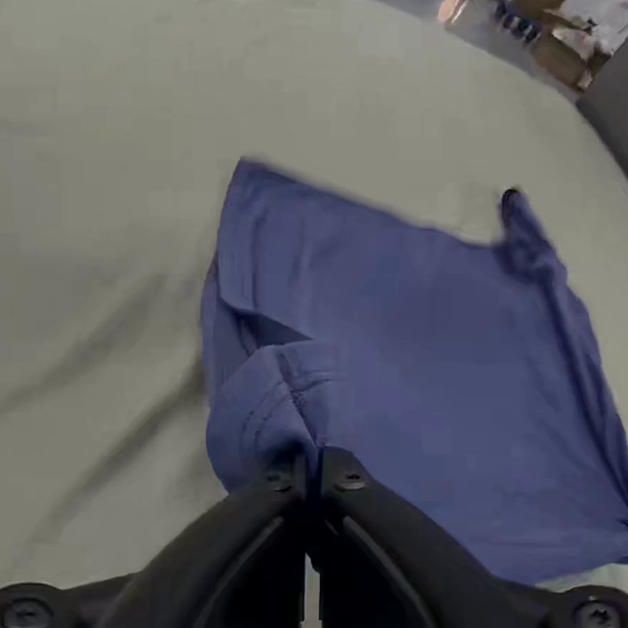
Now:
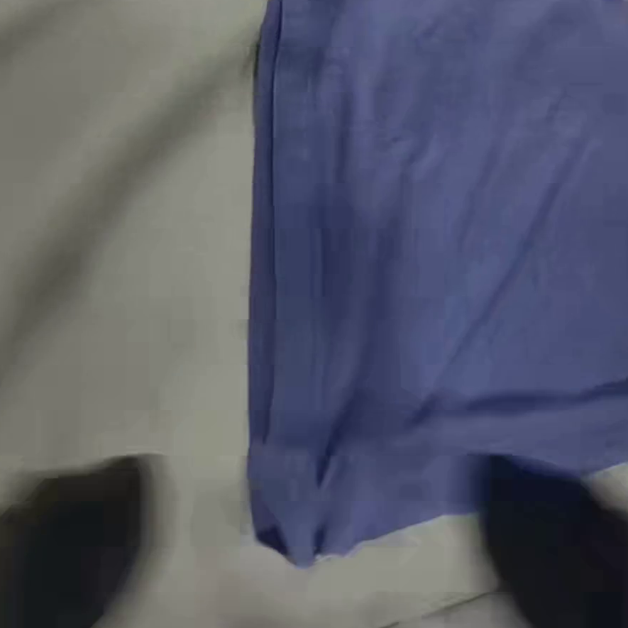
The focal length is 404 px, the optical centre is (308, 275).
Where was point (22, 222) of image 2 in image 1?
[18, 484]
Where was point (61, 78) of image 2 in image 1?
[37, 401]
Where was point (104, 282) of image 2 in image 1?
[62, 523]
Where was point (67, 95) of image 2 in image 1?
[41, 414]
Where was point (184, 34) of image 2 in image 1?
[107, 382]
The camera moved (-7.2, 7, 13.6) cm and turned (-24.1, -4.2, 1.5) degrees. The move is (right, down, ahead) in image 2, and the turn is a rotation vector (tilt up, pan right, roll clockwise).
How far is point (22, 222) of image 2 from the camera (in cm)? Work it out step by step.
Match in image 1: (18, 484)
Lens distortion: too large to triangulate
Estimated depth: about 12.9 cm
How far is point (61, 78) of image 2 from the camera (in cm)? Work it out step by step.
Match in image 1: (37, 401)
Lens distortion: too large to triangulate
Estimated depth: about 13.6 cm
